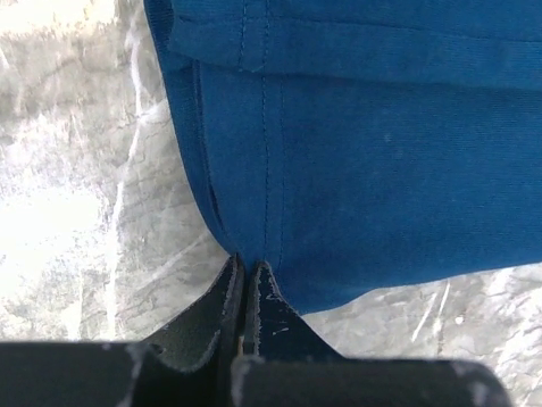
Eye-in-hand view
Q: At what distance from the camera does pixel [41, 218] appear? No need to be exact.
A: 14 cm.
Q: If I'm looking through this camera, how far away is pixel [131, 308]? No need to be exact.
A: 16 cm.
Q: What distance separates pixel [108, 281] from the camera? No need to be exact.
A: 15 cm.
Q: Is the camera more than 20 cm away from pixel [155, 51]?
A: No.
